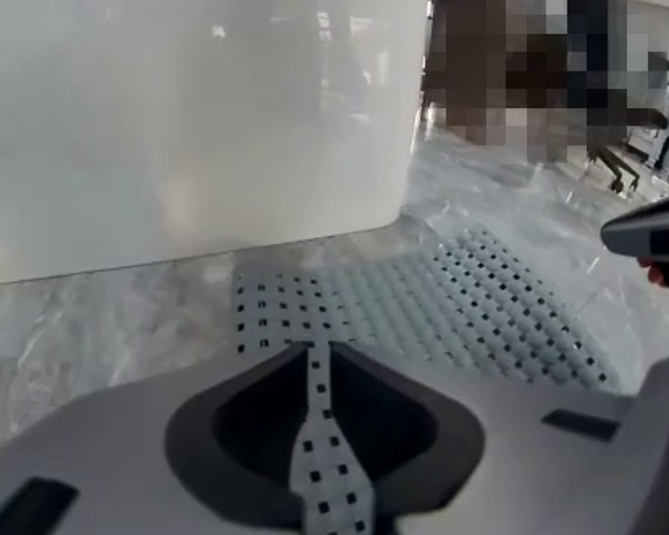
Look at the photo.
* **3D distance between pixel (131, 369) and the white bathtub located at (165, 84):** 37.4 cm.
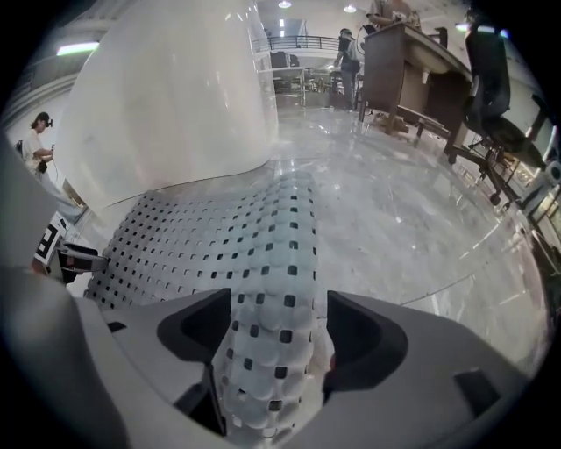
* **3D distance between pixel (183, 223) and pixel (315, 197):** 27.5 cm.
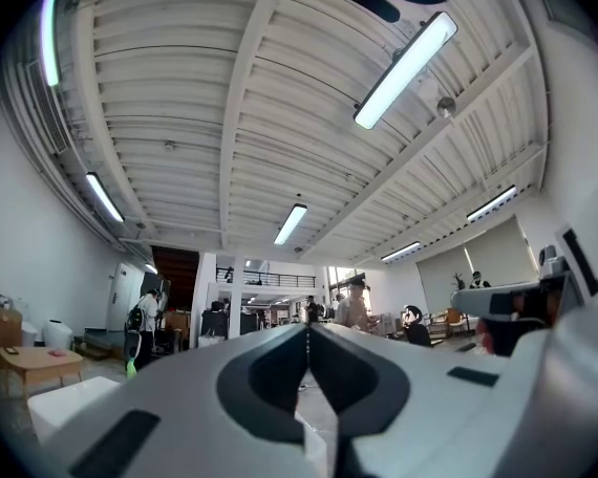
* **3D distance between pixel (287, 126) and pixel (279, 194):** 100.7 cm.
